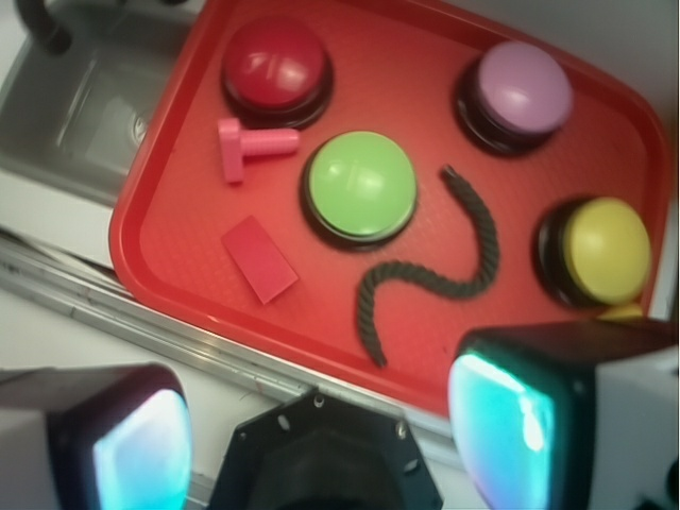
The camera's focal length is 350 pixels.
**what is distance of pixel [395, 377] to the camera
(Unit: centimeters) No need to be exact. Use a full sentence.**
The z-distance from the camera to pixel [395, 377] is 25 centimeters.

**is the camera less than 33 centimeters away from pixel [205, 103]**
yes

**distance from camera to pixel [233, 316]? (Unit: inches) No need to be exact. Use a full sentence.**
In camera coordinates, pixel [233, 316] has a depth of 10 inches.

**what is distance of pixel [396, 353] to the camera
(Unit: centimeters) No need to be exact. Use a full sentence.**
The range from the camera to pixel [396, 353] is 25 centimeters.

